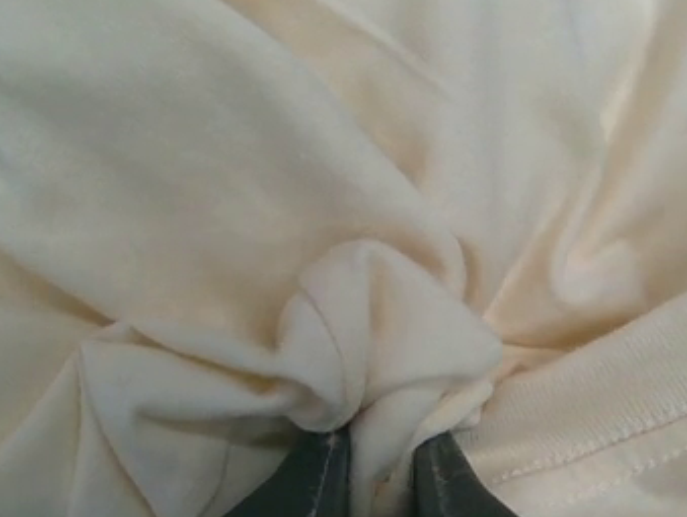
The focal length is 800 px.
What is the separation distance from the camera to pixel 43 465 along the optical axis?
0.13 m

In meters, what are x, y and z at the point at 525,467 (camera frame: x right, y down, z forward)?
(0.031, 0.035, 0.129)

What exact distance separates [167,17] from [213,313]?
4.5cm

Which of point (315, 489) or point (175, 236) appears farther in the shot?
point (175, 236)

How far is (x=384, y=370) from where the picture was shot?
119 mm

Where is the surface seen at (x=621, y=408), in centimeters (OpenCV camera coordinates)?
(4.8, 2.6, 13.3)

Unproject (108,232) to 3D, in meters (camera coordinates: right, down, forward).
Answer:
(-0.036, -0.004, 0.125)

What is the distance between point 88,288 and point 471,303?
0.06m

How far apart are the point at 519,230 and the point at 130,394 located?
0.07 m

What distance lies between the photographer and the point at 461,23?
0.14 m

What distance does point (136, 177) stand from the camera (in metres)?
0.12

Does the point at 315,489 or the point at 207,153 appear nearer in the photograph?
the point at 315,489

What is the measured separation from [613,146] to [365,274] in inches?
2.26

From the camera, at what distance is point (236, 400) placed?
12.0 cm

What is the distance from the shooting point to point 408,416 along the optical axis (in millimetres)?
116

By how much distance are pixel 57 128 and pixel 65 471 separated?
54 mm

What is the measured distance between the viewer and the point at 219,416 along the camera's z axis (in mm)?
122

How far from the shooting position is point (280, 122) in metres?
0.13

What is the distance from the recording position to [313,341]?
11.8cm
